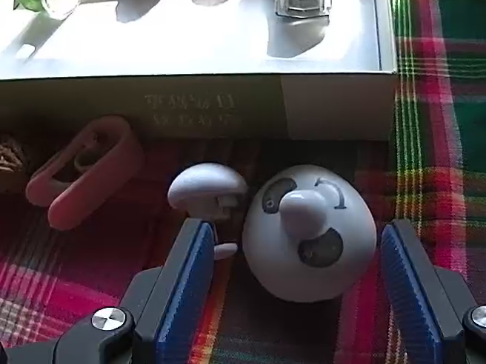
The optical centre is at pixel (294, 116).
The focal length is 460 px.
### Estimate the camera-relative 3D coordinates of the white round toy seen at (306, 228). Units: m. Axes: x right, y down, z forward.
(0.004, 0.032, 0.125)

